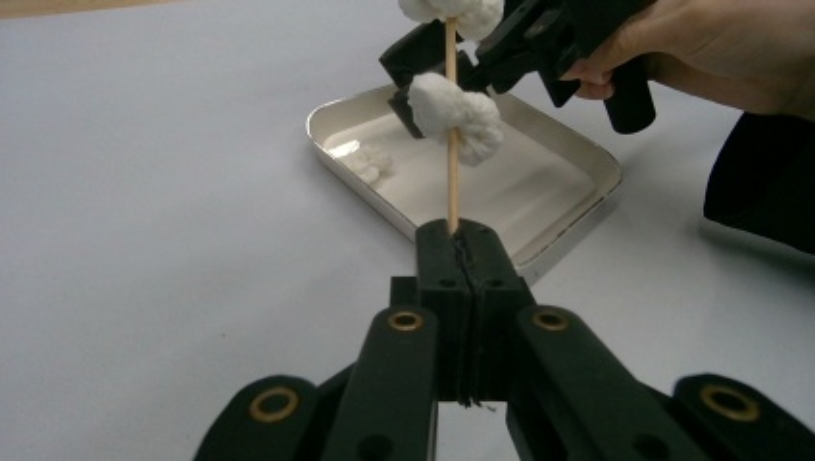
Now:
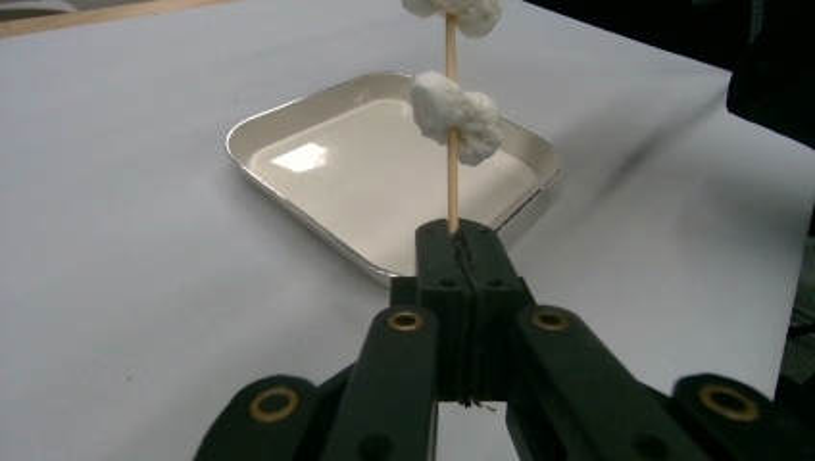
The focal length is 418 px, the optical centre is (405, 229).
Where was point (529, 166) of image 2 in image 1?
[589, 174]
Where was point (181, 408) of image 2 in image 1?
[270, 360]
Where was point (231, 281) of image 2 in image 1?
[311, 252]
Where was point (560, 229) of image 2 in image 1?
[618, 238]
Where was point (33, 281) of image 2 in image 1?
[138, 232]
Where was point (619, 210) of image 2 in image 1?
[677, 226]
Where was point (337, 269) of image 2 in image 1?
[408, 253]
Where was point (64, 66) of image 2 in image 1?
[156, 39]
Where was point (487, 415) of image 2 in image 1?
hidden
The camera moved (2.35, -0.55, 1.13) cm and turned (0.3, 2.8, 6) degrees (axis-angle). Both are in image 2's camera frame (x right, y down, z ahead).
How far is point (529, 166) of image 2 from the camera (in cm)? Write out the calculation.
Match in image 1: (589, 174)
Lens distortion: small
With the camera's turn undone = (589, 174) rotated by (-0.3, -2.8, -6) degrees = (559, 160)
Disparity in x = 559 - 529 = 30 px
Pixels from centre = 559 - 405 = 154 px
Depth = (focal length * move right - pixels from centre * move ahead) / disparity = (418 * 2.35 - 154 * 1.13) / 30 = (982.3 - 174.02) / 30 = 808.28 / 30 = 26.9 cm
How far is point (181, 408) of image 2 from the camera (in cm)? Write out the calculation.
Match in image 1: (270, 360)
Lens distortion: small
With the camera's turn undone = (270, 360) rotated by (-0.3, -2.8, -6) degrees = (262, 379)
Disparity in x = 262 - 181 = 81 px
Pixels from centre = 262 - 405 = -143 px
Depth = (focal length * move right - pixels from centre * move ahead) / disparity = (418 * 2.35 - (-143) * 1.13) / 81 = (982.3 - (-161.59)) / 81 = 1143.89 / 81 = 14.1 cm
